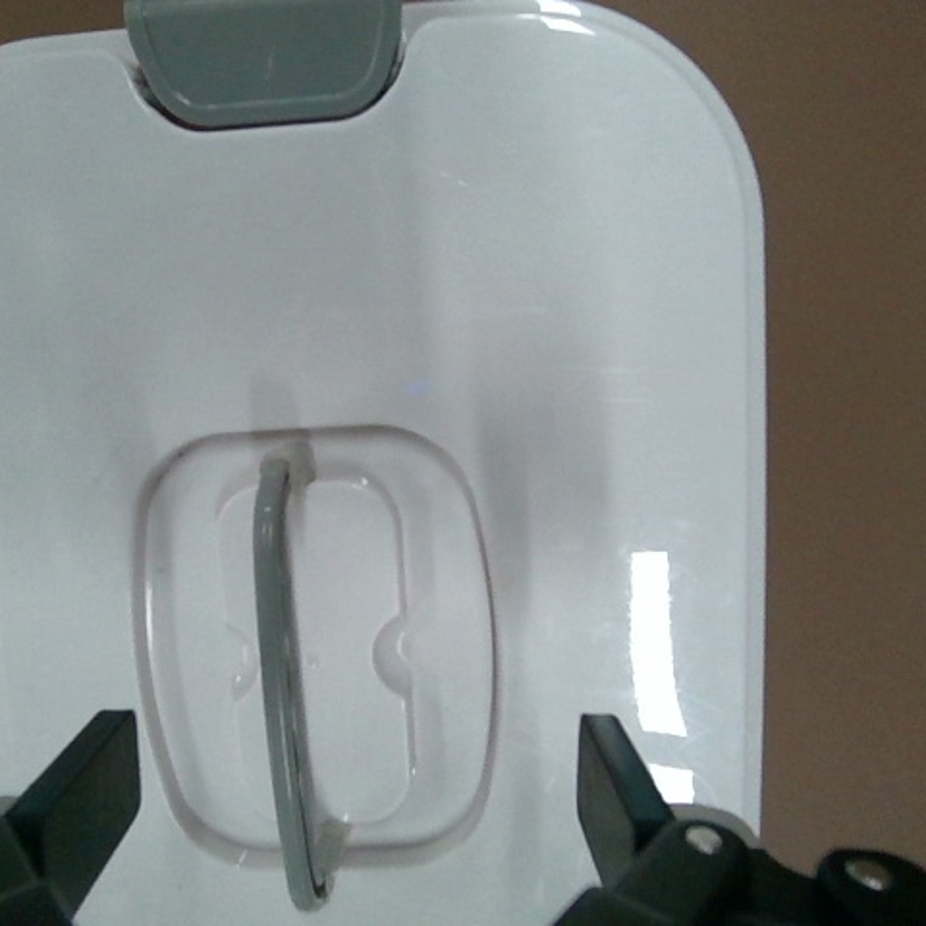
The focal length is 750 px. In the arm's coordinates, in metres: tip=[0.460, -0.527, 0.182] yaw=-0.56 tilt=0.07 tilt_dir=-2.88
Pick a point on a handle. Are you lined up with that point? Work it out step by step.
Handle: pixel (311, 840)
Spot straight below the gripper: (375, 675)
Offset right in the picture ≈ -0.019 m
Offset up in the picture ≈ -0.050 m
Picture right, in the arm's axes = (cos(yaw), sin(yaw)) = (cos(-0.56), sin(-0.56)) = (0.847, -0.531)
Picture up, in the arm's axes = (-sin(yaw), cos(yaw)) = (0.531, 0.847)
Move = offset right × picture right + offset up × picture up = -0.019 × (0.847, -0.531) + (-0.050) × (0.531, 0.847) = (-0.043, -0.032) m
Goal = tip + move = (0.460, -0.527) + (-0.043, -0.032) = (0.417, -0.559) m
Distance to move = √((-0.043)² + (-0.032)²) = 0.054 m
Lined up (within 0.02 m)? 0.054 ≥ 0.02, so no
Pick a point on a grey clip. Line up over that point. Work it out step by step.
Grey clip: pixel (226, 62)
Spot straight below the gripper: (375, 675)
Offset right in the picture ≈ -0.030 m
Offset up in the picture ≈ 0.156 m
Picture right, in the arm's axes = (cos(yaw), sin(yaw)) = (cos(-0.56), sin(-0.56)) = (0.847, -0.531)
Picture up, in the arm's axes = (-sin(yaw), cos(yaw)) = (0.531, 0.847)
Move = offset right × picture right + offset up × picture up = -0.030 × (0.847, -0.531) + 0.156 × (0.531, 0.847) = (0.057, 0.148) m
Goal = tip + move = (0.460, -0.527) + (0.057, 0.148) = (0.517, -0.379) m
Distance to move = √(0.057² + 0.148²) = 0.159 m
Lined up already (within 0.02 m)? 0.159 ≥ 0.02, so no
